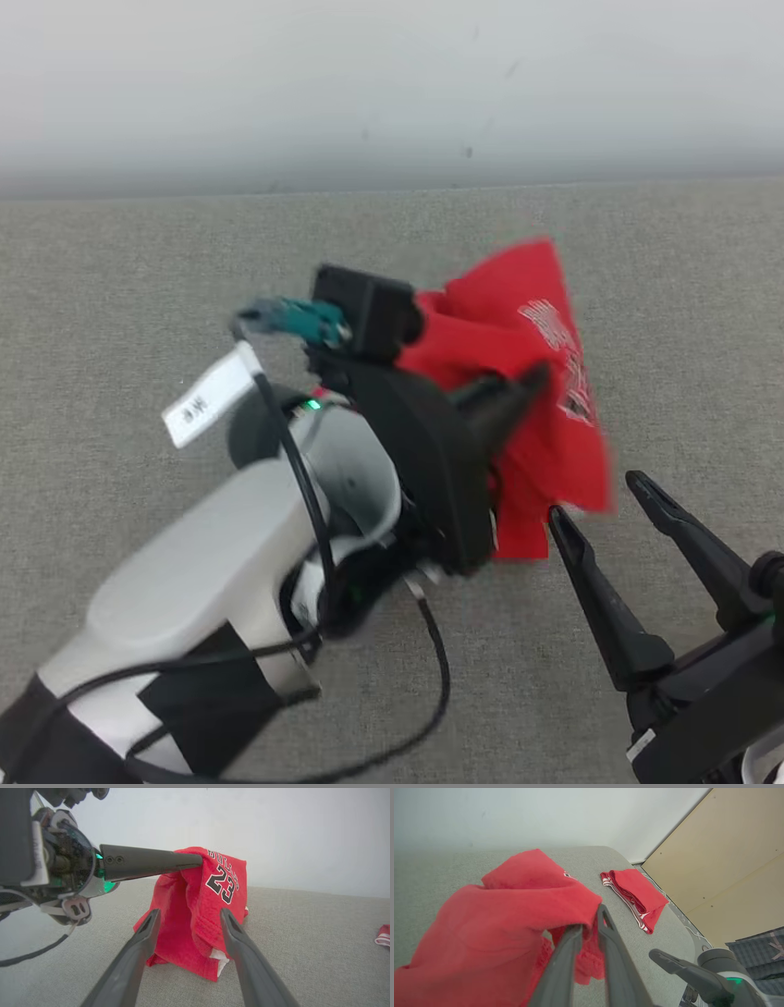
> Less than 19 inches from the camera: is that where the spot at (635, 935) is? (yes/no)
yes
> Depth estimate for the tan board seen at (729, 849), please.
35.7 inches from the camera.
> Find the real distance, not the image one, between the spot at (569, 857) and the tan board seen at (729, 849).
42.6 inches or so.
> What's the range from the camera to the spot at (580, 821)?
Looks like 21.3 inches.
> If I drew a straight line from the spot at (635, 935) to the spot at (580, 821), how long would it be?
I get 17.1 inches.
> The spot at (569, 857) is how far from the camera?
Close to 16.4 inches.
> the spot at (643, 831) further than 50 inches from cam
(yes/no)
no
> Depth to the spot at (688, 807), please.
37.0 inches or so.
